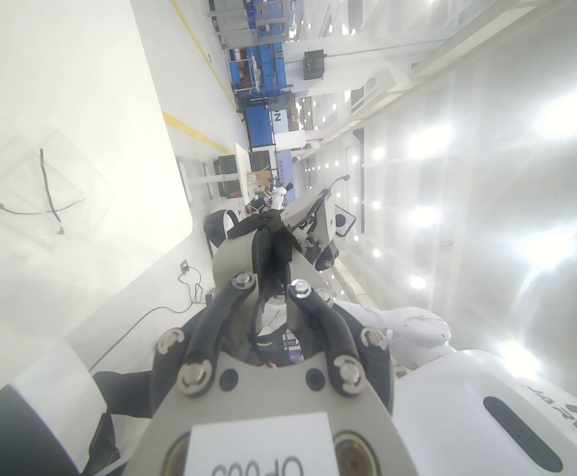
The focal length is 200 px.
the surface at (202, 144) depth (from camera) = 9 ft
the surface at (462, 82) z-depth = 12 ft
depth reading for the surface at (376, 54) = 14 ft
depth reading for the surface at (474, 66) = 11 ft
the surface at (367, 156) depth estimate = 18 ft
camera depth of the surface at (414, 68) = 13 ft
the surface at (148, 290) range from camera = 4 ft
